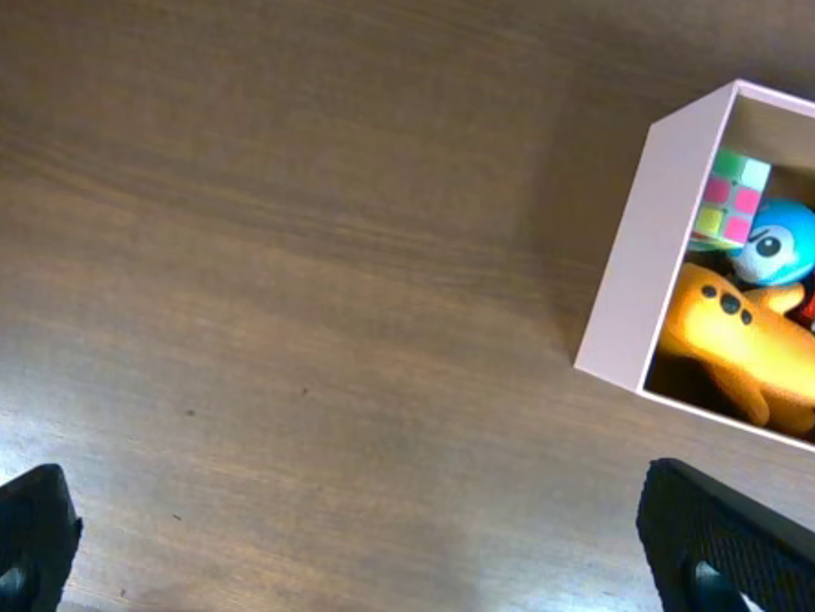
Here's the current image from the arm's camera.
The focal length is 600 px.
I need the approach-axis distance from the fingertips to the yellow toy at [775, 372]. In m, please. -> Approx. 0.234m.
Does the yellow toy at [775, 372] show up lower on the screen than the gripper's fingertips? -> No.
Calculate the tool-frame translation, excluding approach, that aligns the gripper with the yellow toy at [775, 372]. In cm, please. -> Right by 25.5cm, down by 13.8cm.
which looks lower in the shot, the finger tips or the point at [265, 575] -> The point at [265, 575].
